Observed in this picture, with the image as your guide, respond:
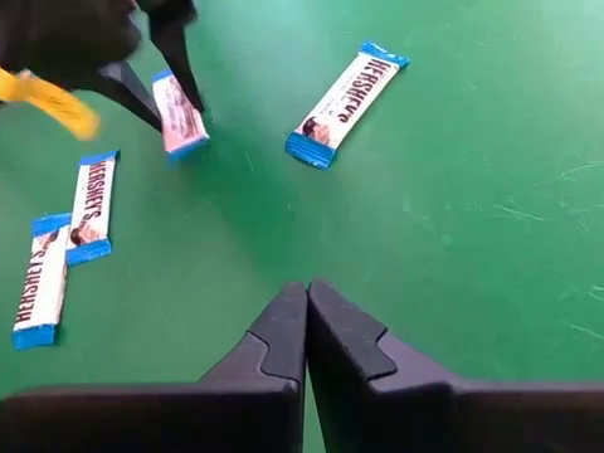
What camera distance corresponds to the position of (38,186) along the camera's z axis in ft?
1.027

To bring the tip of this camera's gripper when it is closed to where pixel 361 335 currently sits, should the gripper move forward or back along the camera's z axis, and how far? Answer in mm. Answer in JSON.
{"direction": "back", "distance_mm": 36}

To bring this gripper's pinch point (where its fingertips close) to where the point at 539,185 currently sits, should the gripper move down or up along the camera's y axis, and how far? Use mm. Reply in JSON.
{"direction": "up", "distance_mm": 38}

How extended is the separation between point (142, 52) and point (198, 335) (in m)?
0.275

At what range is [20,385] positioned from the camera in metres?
0.231

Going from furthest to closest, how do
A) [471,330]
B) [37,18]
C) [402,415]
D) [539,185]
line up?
[539,185], [471,330], [37,18], [402,415]

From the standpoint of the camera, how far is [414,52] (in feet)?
0.881

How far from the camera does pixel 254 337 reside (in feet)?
0.236

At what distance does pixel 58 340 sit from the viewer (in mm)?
239

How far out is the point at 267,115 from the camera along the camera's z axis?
0.278 metres

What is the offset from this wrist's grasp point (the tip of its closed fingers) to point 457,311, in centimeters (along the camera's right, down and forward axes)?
(6.7, 2.0, 7.9)

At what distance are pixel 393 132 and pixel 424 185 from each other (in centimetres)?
4.1

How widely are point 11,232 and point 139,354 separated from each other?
168mm

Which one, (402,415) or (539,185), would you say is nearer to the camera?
(402,415)

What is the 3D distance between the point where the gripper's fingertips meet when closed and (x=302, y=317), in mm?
28

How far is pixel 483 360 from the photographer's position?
0.580 feet

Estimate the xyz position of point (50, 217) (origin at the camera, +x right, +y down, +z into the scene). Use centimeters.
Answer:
(-18.7, -0.7, 28.8)

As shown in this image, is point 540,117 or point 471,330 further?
point 540,117

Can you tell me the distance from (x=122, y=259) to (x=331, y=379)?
21.5 cm

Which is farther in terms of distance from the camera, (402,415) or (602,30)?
(602,30)

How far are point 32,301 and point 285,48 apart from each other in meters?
0.250

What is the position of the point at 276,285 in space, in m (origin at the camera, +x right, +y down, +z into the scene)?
(-0.014, 0.031, 0.218)

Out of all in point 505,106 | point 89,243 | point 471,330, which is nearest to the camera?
point 471,330

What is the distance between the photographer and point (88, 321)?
0.786 ft

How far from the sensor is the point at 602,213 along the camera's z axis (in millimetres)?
192

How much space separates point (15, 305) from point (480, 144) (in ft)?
1.009

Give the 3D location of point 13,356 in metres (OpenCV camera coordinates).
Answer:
(-0.183, 0.082, 0.242)
